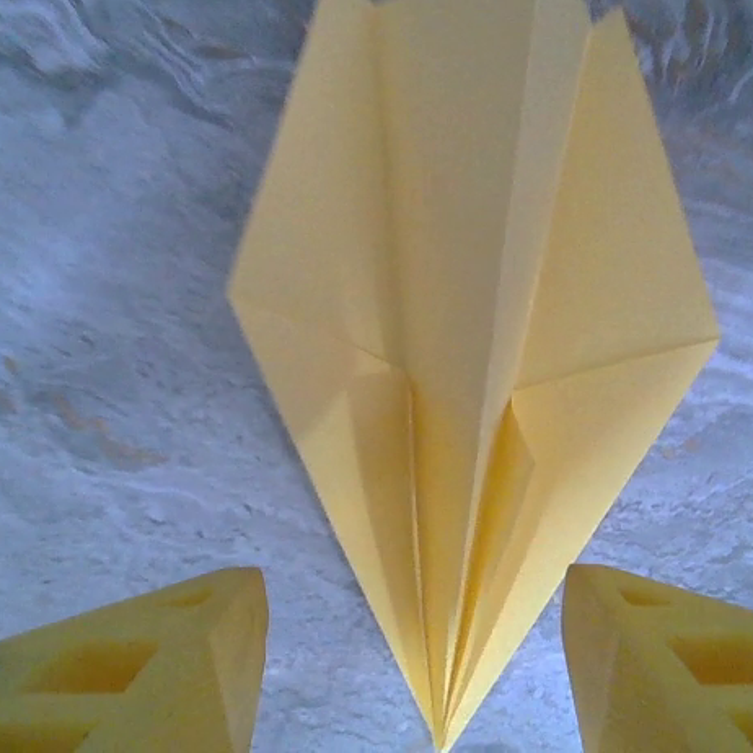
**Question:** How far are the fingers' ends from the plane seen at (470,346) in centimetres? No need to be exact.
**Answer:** 7 cm

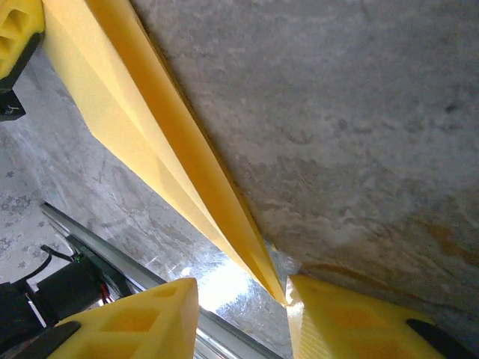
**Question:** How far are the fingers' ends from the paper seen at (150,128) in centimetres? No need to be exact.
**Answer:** 6 cm

